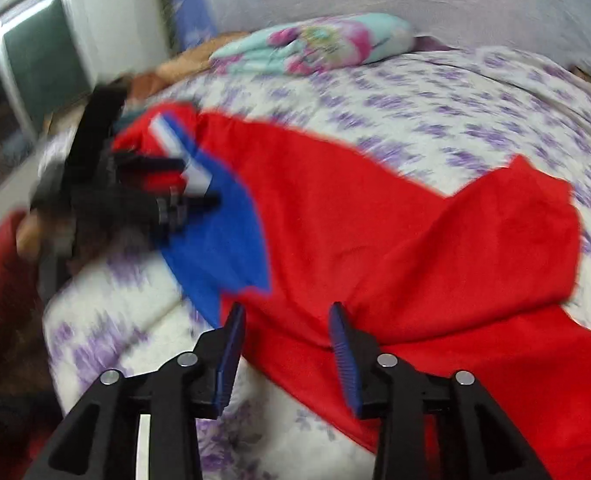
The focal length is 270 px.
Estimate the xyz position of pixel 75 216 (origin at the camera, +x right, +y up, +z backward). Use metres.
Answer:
(-0.163, 0.018, -0.147)

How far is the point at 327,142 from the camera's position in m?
0.23

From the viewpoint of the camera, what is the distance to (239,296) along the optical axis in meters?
0.14

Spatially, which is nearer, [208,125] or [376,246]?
[376,246]

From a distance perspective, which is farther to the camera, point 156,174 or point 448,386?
point 156,174

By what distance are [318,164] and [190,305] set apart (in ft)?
0.47

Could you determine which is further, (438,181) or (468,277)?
(438,181)

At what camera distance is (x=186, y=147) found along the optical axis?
279mm

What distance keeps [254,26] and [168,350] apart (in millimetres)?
1201

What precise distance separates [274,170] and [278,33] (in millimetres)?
446

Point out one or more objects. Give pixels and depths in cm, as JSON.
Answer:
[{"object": "floral bedspread", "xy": [438, 104], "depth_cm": 32.8}]

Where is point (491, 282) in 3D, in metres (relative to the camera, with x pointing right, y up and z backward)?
(0.105, -0.022, -0.113)

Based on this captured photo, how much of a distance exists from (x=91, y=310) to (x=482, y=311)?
0.25 meters

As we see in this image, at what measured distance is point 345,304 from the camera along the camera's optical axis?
0.13 meters

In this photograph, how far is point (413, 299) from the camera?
118mm

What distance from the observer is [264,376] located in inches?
4.44

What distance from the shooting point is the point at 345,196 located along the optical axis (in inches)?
7.12

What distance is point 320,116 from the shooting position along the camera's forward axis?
31.9 centimetres
